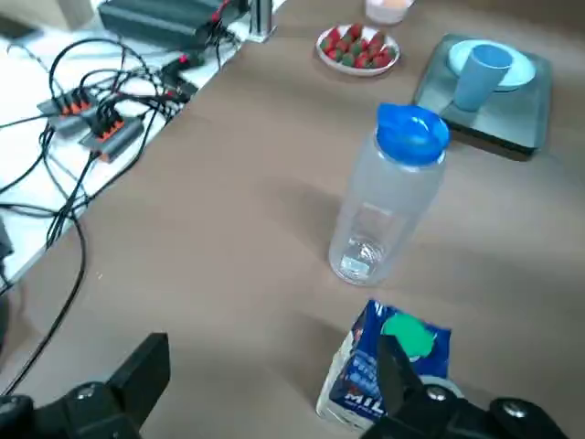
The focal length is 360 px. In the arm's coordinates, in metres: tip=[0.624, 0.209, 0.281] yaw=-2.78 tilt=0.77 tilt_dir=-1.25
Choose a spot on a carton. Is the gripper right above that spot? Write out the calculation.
Carton: pixel (362, 368)
Where the gripper would land: (279, 427)
Offset right in the image: about 0.061 m
Offset up in the image: about 0.018 m
Image right, in the arm's axes = (cos(yaw), sin(yaw)) = (cos(-2.78), sin(-2.78)) = (-0.935, -0.354)
Image up, in the arm's axes = (-sin(yaw), cos(yaw)) = (0.354, -0.935)
Move = offset right * image right + offset up * image up = 0.061 * (-0.935, -0.354) + 0.018 * (0.354, -0.935) = (-0.051, -0.038) m
New position = tip + move = (0.624, 0.209) + (-0.051, -0.038) = (0.573, 0.171) m
Distance to move = sqrt((-0.051)^2 + (-0.038)^2) = 0.064 m
Lined up (within 0.02 m)? 0.064 >= 0.02, so no
